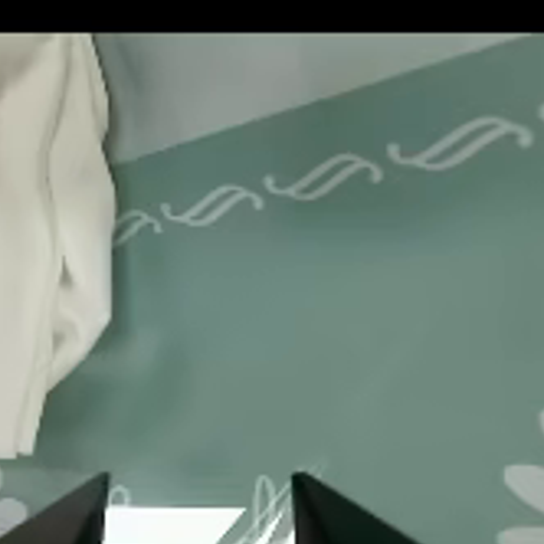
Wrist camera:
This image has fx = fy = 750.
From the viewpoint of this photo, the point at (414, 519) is 23.4cm away.
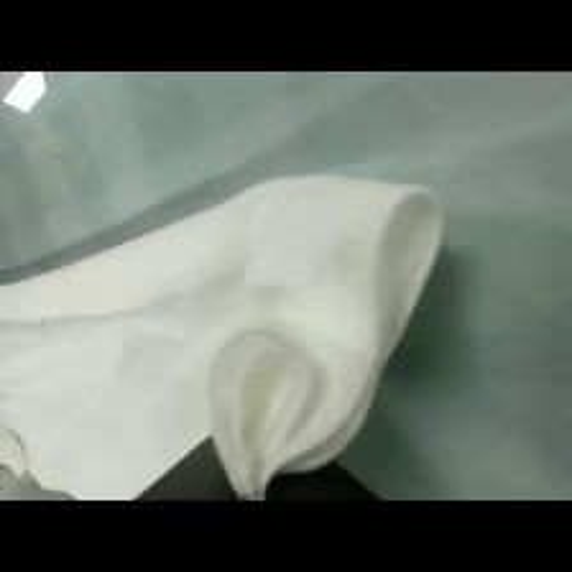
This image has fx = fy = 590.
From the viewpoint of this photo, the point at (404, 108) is 13.8cm away.
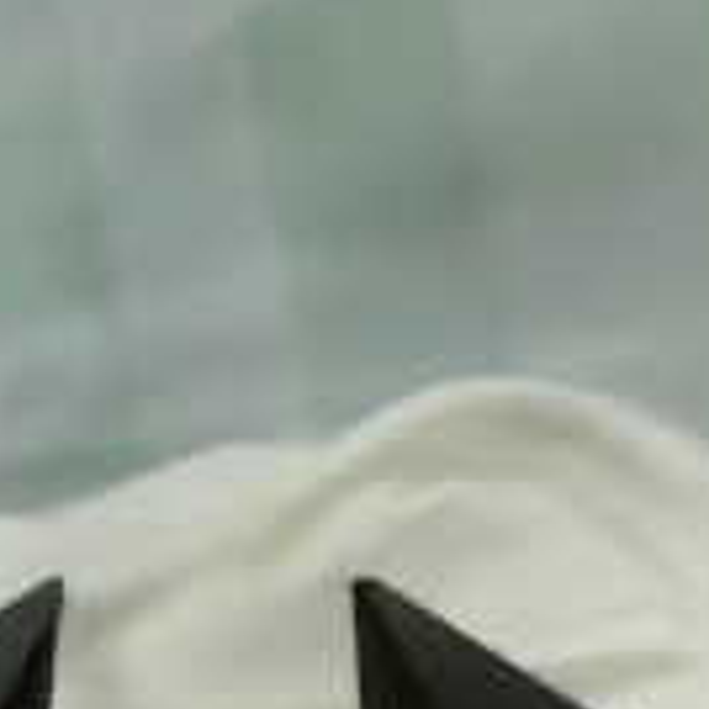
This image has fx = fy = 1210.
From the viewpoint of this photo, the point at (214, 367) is 23.5cm away.
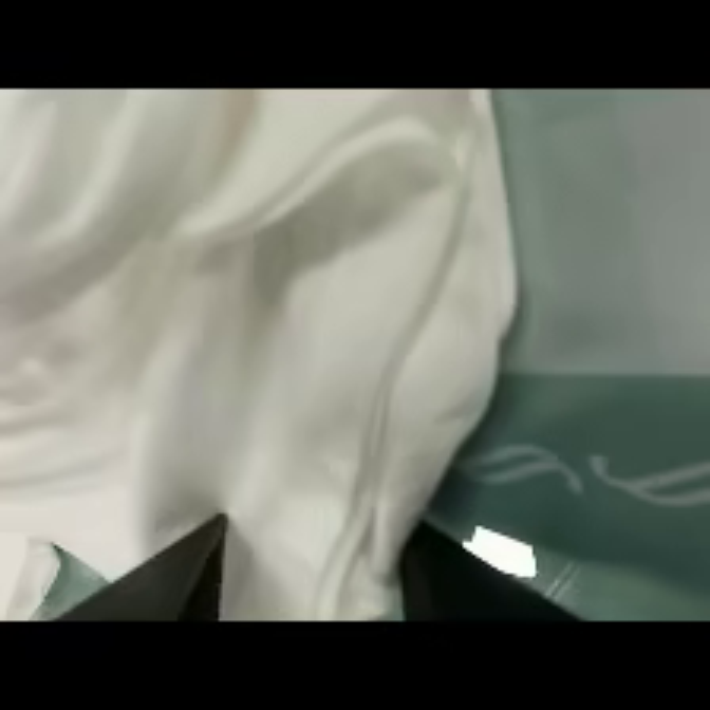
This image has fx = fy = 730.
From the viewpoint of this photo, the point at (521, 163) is 12.2cm away.
